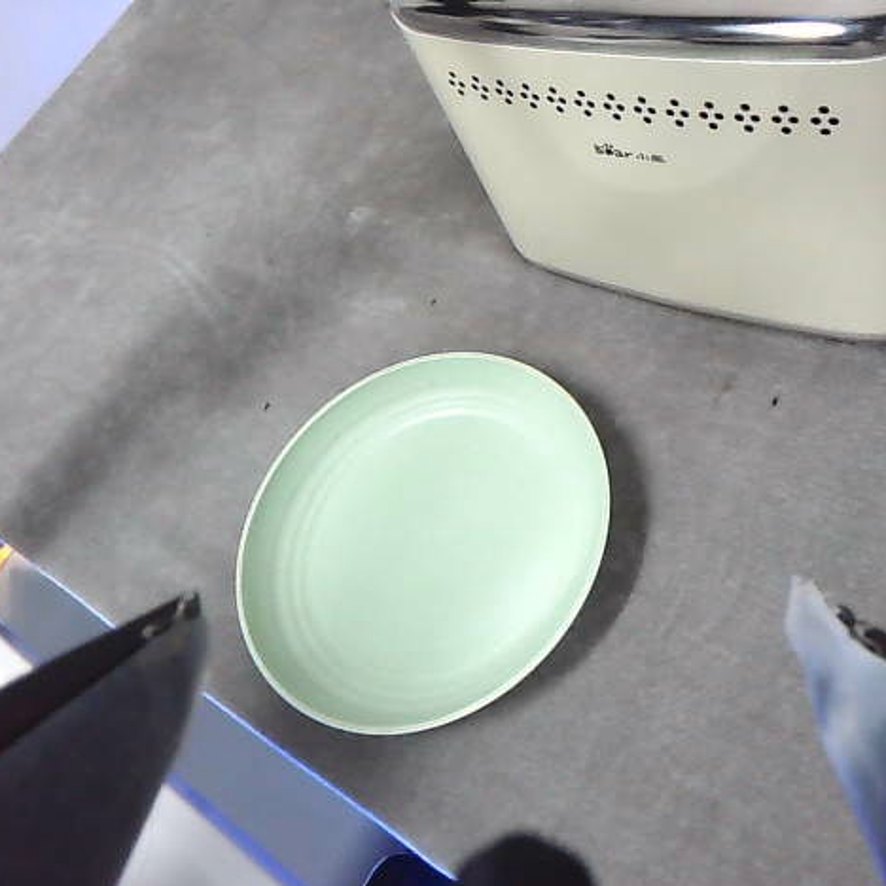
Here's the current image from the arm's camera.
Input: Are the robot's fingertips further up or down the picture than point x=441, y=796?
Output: The robot's fingertips are further up in the picture.
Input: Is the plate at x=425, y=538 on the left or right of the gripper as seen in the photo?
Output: I'm going with left.
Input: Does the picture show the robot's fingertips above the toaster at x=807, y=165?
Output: No.
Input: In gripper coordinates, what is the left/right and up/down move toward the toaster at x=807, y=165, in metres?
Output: Go 0.107 metres right and 0.057 metres up.
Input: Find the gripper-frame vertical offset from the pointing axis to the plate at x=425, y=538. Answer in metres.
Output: The gripper should go 0.127 metres down.
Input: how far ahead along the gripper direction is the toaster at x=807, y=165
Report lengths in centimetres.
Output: Close to 20.7 centimetres.
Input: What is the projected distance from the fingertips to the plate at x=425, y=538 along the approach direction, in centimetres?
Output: Approximately 27.5 centimetres.
